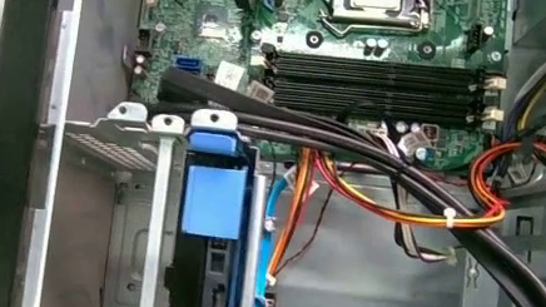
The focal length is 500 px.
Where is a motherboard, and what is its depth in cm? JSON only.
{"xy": [355, 10], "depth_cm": 32.7}
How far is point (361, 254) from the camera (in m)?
0.335
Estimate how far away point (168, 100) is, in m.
0.293
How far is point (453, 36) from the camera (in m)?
0.326
